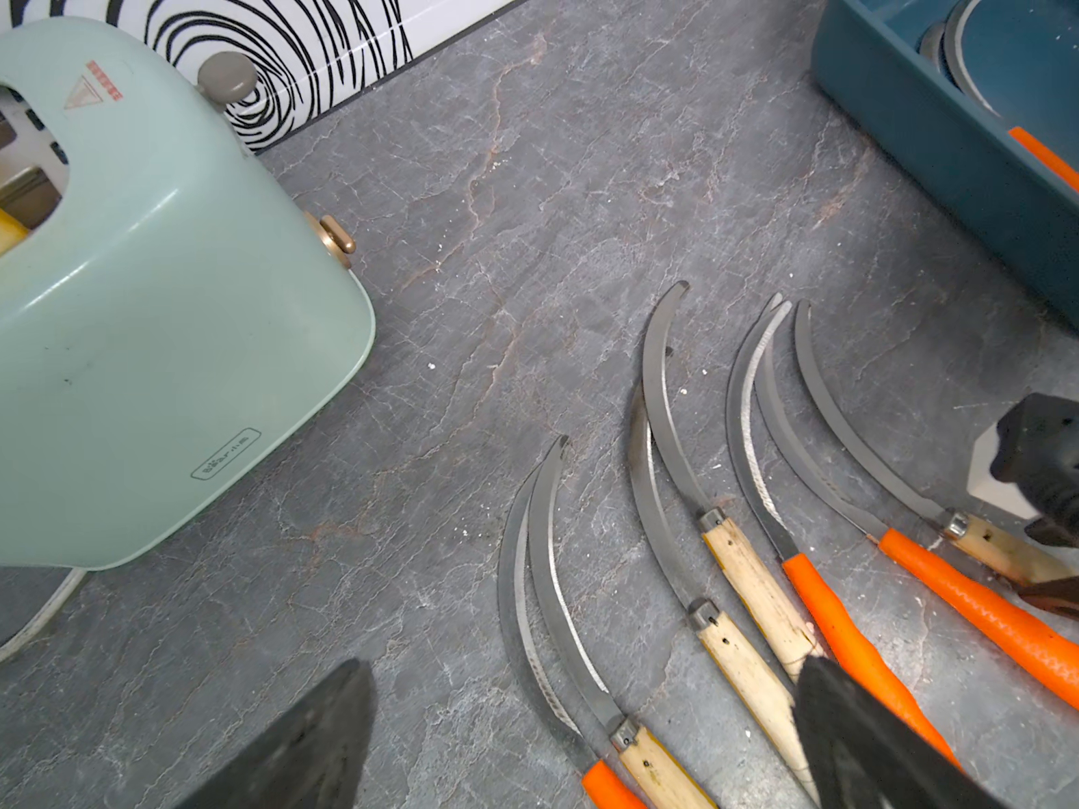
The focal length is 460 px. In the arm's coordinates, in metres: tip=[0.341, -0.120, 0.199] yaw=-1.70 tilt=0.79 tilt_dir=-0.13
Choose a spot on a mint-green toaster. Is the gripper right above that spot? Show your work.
Mint-green toaster: pixel (152, 340)
Going straight down, the gripper lands at: (585, 610)
Gap right in the image ~ -0.182 m
Gap up in the image ~ 0.107 m
Image right, in the arm's axes = (cos(yaw), sin(yaw)) = (cos(-1.70), sin(-1.70)) = (-0.129, -0.992)
Image up, in the arm's axes = (-sin(yaw), cos(yaw)) = (0.992, -0.129)
Move = gap right * image right + gap up * image up = -0.182 * (-0.129, -0.992) + 0.107 * (0.992, -0.129) = (0.130, 0.167) m
New position = tip + move = (0.341, -0.120) + (0.130, 0.167) = (0.471, 0.047) m
Distance to move = sqrt(0.130**2 + 0.167**2) = 0.212 m
Lined up (within 0.02 m)? 0.212 >= 0.02, so no
